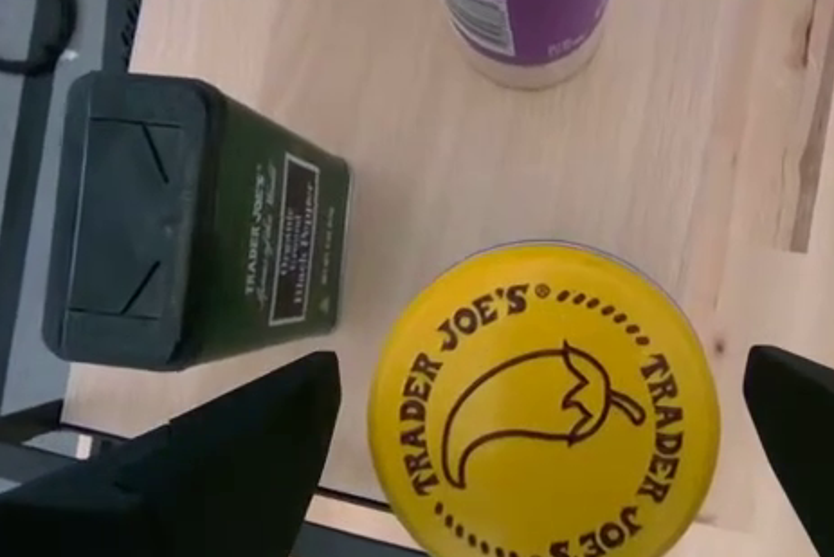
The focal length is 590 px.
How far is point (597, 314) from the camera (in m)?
0.076
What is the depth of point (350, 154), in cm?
19.0
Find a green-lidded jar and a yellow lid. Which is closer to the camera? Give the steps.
Green-lidded jar: pixel (202, 199), depth ≈ 11.2 cm
Yellow lid: pixel (543, 402), depth ≈ 7.5 cm
Comparison: 7.5 < 11.2
Closer to the camera: yellow lid
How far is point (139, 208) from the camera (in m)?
0.110
